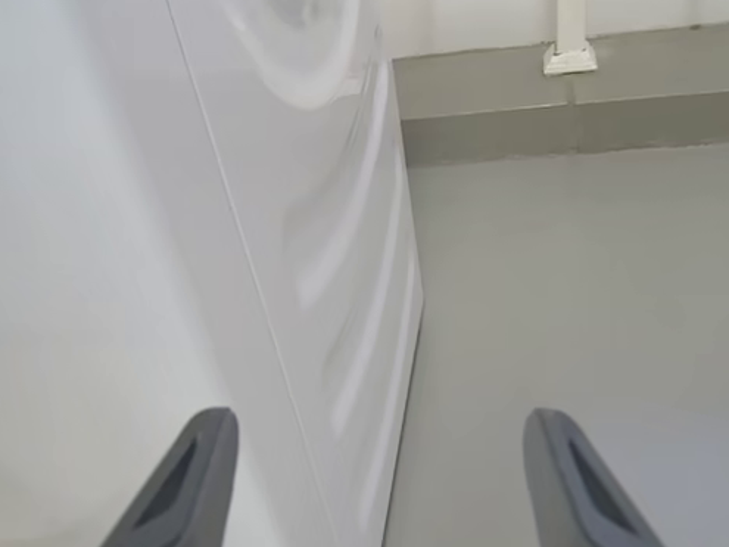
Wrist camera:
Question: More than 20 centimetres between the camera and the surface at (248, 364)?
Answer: Yes.

